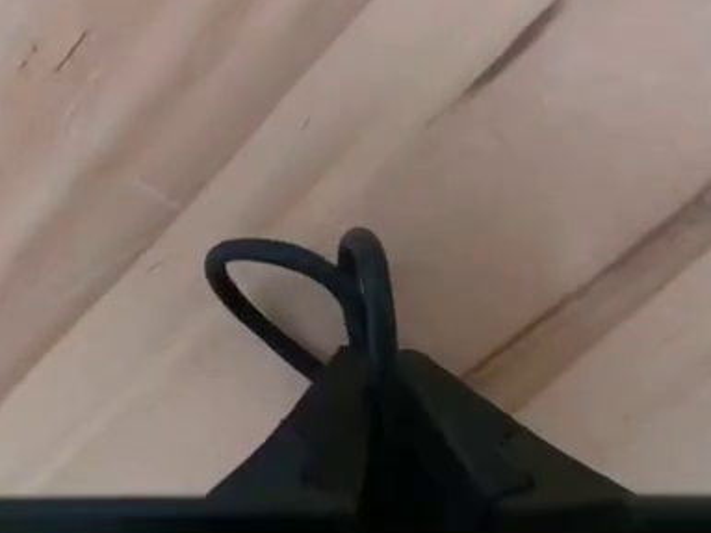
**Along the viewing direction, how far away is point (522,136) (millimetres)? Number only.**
94

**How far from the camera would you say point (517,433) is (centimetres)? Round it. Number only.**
7

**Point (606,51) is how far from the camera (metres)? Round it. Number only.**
0.09

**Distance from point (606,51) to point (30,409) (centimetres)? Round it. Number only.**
12

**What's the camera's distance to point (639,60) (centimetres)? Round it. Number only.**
9

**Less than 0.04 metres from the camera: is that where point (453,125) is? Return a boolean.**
false

